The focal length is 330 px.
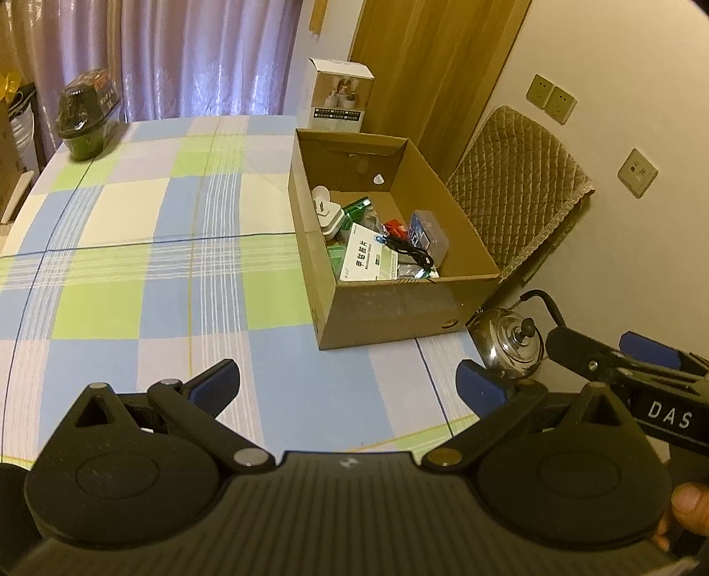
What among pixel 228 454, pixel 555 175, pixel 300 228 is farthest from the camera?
pixel 555 175

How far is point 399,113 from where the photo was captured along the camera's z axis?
89.2 cm

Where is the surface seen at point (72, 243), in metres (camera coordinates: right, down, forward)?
(-0.462, -0.066, 0.408)

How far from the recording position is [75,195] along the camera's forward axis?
46.8 centimetres

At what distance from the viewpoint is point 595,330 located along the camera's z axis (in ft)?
2.239

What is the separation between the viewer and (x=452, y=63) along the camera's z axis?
78.0 cm

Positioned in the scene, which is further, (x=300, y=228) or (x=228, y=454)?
(x=300, y=228)

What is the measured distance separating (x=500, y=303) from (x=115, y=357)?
103.7cm

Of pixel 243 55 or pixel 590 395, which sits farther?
pixel 243 55

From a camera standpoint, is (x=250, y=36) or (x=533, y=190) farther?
(x=250, y=36)

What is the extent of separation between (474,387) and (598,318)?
81.0 cm

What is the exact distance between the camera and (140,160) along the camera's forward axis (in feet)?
1.868

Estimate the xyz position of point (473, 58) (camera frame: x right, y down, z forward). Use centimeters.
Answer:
(37.2, -67.4, 77.7)

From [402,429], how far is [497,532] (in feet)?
1.165

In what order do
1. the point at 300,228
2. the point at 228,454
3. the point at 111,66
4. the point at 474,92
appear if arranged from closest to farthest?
the point at 228,454
the point at 300,228
the point at 474,92
the point at 111,66

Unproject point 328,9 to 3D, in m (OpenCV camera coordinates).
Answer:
(-0.069, -0.896, 0.809)

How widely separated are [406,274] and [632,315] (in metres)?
0.615

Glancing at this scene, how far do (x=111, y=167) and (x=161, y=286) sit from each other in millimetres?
371

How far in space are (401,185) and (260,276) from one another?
32.3cm

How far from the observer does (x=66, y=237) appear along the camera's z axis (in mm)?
410

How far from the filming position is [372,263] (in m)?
0.410

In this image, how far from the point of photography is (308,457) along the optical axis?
61mm

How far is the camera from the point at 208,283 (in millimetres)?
433
